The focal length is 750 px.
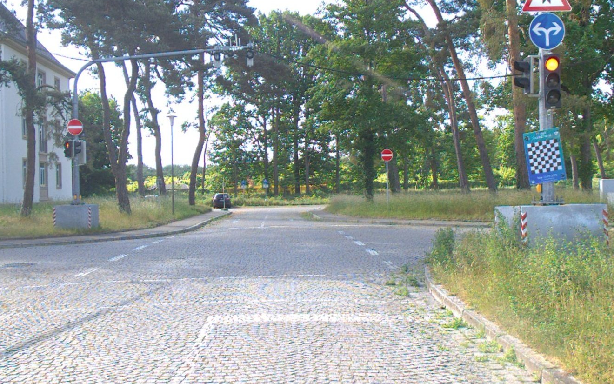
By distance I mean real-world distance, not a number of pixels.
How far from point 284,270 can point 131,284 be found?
298 cm

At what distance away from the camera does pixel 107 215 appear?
120 feet

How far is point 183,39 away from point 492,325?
27819mm

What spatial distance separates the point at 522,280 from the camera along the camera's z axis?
890 centimetres

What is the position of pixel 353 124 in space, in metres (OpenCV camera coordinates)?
(2.56, -3.55, 41.40)

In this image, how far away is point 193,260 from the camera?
16937 millimetres

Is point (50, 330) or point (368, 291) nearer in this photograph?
point (50, 330)

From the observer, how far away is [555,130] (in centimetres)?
3638

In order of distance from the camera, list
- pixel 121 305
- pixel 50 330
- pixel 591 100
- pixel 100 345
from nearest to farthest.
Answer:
pixel 100 345, pixel 50 330, pixel 121 305, pixel 591 100

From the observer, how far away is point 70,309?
34.1 feet

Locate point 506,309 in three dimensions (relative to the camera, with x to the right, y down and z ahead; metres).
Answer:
(2.22, 1.24, 8.35)

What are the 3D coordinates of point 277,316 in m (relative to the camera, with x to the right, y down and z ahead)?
(-0.36, 1.45, 9.21)

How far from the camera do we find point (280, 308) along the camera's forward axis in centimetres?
973

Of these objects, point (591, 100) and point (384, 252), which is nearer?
point (384, 252)

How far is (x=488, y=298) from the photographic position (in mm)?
9030

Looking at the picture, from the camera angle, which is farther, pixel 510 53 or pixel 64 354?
pixel 510 53

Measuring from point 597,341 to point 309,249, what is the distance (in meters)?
12.9

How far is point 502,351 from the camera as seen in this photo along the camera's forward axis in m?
7.38

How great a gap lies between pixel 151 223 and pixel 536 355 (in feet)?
94.4

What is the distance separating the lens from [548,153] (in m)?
42.1

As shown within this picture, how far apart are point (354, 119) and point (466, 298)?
3349cm

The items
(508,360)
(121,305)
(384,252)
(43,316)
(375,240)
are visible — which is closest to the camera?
(508,360)

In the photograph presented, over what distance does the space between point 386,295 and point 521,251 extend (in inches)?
81.3
